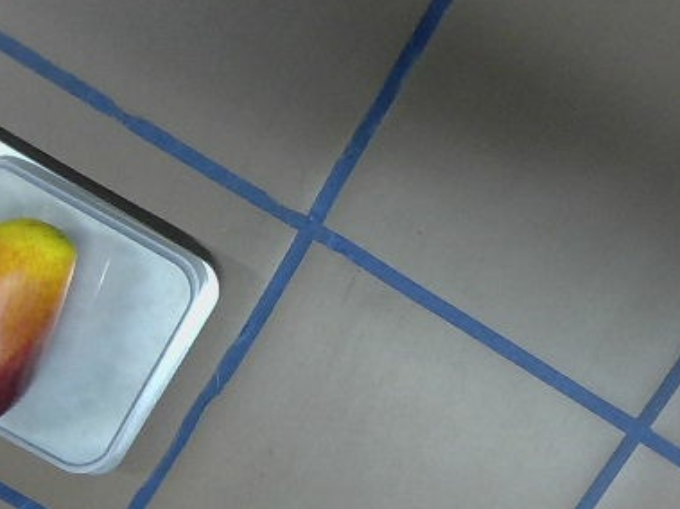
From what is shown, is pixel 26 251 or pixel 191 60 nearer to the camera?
pixel 26 251

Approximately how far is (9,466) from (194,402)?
0.401 ft

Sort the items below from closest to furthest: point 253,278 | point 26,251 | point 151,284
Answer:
1. point 26,251
2. point 151,284
3. point 253,278

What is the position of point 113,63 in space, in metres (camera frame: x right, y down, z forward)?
(-0.130, -0.110, 0.500)

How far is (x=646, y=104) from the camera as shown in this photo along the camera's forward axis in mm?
475

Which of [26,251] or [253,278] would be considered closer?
[26,251]

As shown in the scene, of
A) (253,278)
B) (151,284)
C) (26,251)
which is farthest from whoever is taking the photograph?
(253,278)

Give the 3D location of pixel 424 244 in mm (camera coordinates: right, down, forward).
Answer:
(50, -6, 494)

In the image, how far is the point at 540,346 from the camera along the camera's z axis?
0.494m

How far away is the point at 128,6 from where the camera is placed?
496 mm

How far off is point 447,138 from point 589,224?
0.099m

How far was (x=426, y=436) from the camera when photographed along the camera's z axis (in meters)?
0.505

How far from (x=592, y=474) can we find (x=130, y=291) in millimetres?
296

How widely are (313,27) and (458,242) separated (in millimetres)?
151

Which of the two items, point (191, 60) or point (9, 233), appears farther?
point (191, 60)

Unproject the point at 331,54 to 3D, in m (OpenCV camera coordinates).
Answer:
(-0.005, -0.116, 0.489)

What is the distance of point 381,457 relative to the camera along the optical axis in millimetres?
509

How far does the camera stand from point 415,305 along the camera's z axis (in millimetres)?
498

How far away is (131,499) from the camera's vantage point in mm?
525

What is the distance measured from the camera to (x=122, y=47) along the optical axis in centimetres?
49.9

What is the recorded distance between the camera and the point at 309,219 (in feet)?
1.636

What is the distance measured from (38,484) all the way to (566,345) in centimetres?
33.6

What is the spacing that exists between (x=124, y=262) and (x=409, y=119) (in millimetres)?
181
